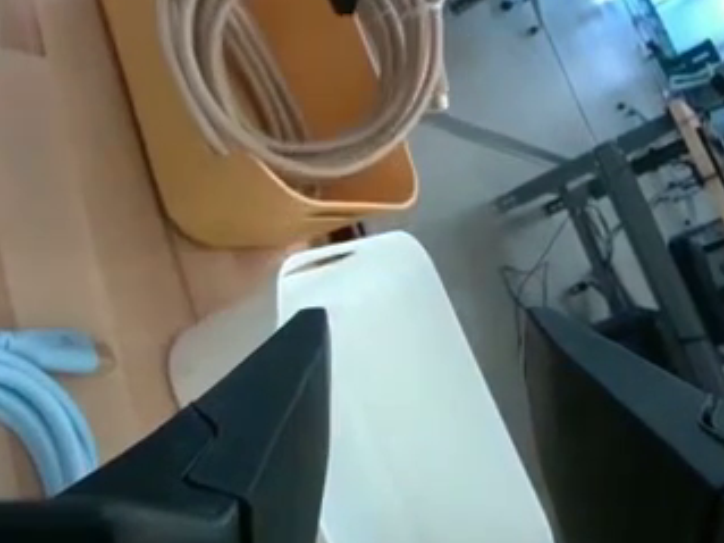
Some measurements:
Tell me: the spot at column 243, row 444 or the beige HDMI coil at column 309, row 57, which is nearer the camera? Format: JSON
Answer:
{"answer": "spot at column 243, row 444"}
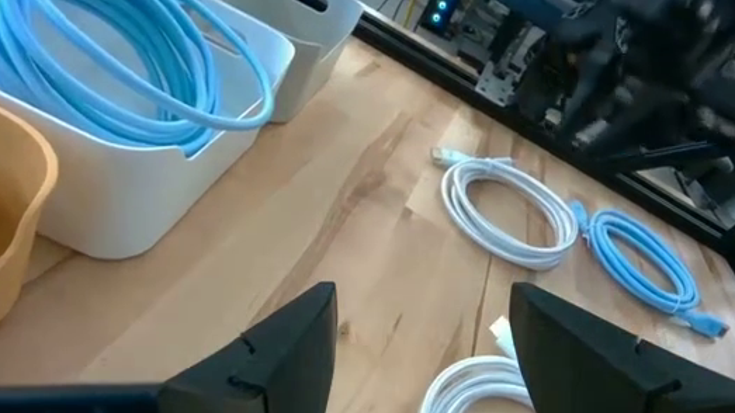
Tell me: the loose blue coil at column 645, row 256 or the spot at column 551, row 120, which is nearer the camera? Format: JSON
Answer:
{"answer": "loose blue coil at column 645, row 256"}
